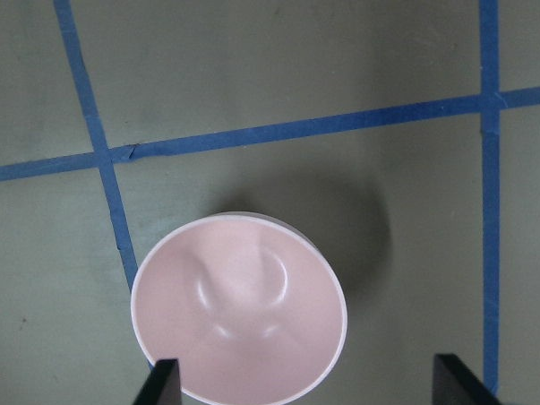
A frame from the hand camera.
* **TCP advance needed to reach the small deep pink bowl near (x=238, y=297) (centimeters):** 12
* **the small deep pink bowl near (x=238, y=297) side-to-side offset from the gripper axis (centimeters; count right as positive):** -4
